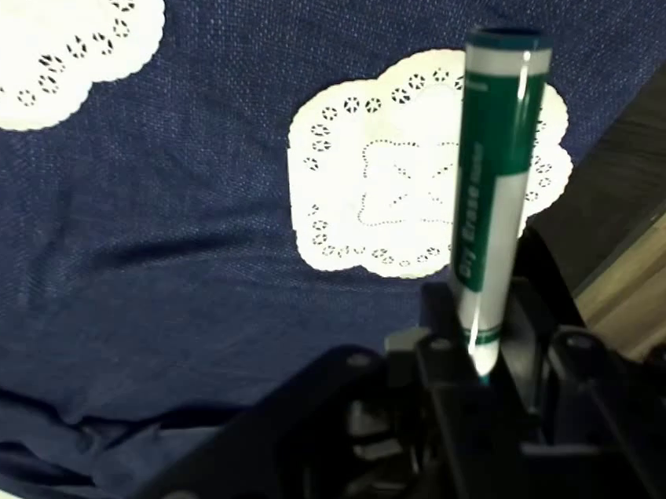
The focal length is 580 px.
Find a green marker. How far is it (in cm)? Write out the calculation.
Pixel: (500, 152)
Edge pixels: (455, 200), (524, 205)
Apparent size = √((524 − 455)² + (205 − 200)²) = 69 px
Physical size ≈ 1.7 cm
Depth = focal length × physical size ÷ apparent size = 580 × 1.7 ÷ 69 = 14.3 cm
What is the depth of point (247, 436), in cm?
9.7
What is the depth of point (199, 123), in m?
0.42
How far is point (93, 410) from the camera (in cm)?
77.5
